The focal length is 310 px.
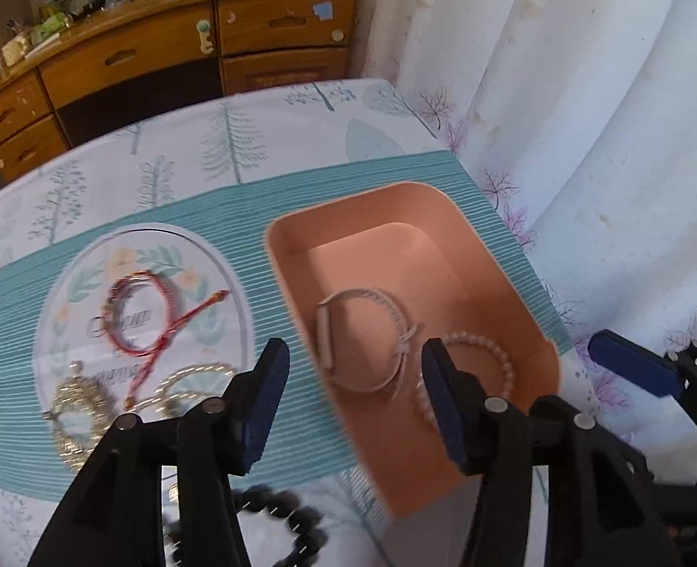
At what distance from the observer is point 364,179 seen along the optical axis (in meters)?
0.27

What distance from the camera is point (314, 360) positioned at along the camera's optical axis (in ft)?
0.49

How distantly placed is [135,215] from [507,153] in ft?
1.57

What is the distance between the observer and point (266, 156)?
0.877ft

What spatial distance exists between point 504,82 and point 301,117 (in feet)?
0.90

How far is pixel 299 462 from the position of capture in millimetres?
164

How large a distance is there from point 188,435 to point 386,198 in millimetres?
190

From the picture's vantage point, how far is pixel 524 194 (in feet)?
1.37

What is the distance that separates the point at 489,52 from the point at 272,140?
331 mm

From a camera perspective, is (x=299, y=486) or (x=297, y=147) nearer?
(x=299, y=486)

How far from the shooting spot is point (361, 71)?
2.193 ft

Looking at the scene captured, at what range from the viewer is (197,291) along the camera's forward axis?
203 millimetres

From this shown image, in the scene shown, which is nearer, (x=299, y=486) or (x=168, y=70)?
(x=299, y=486)

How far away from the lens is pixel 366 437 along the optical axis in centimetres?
17.2

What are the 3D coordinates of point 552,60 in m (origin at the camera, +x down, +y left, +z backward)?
(-0.254, -0.239, -0.235)

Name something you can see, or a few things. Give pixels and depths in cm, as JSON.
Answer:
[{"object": "pink tray", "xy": [509, 293], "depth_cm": 18.1}, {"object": "tabletop", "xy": [273, 143], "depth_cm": 27.7}]

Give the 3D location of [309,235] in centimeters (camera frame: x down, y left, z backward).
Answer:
(-3.2, 2.6, -21.0)

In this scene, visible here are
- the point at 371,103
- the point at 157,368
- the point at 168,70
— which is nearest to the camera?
the point at 157,368
